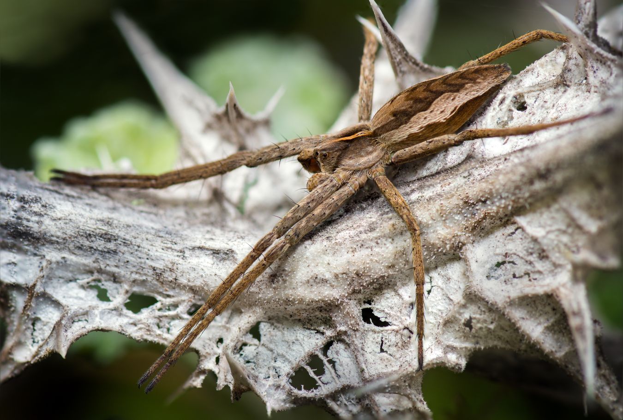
Query: Give the depth of the spider at column 344, row 172 relative to the camera.
A. 6.8 inches
B. 4.1 inches
C. 1.5 inches
D. 2.5 inches
Result: C
